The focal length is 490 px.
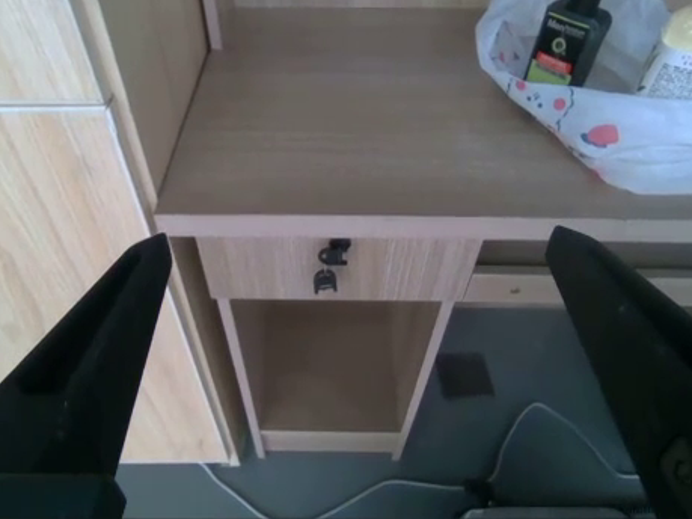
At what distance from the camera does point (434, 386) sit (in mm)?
1089

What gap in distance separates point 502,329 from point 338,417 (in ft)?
1.570

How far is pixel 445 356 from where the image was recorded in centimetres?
113.6

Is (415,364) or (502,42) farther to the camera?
(415,364)

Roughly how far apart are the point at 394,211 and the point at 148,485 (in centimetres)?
80.5

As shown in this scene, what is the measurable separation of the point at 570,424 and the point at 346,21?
901 mm

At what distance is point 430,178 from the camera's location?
1.659ft

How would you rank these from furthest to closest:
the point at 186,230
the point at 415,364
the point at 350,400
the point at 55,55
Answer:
1. the point at 350,400
2. the point at 415,364
3. the point at 186,230
4. the point at 55,55

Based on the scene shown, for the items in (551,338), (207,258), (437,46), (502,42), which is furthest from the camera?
(551,338)

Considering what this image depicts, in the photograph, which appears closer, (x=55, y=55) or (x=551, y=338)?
(x=55, y=55)

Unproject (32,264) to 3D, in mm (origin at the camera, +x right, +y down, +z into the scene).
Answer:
(-328, 6, 491)

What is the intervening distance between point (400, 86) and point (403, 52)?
0.087m

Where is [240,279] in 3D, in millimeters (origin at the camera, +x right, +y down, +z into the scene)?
(-119, 24, 543)

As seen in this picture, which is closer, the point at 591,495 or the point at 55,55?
the point at 55,55

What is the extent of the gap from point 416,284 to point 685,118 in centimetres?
28.8

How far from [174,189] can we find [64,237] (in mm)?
118

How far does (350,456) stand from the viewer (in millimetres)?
997

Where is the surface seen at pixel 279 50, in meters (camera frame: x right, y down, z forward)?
(-0.091, -0.281, 0.665)

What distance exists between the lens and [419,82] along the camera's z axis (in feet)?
2.053

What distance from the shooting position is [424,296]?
57.8cm

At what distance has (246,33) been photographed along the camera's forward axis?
2.261 feet

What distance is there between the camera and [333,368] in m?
0.996

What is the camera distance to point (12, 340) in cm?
58.8
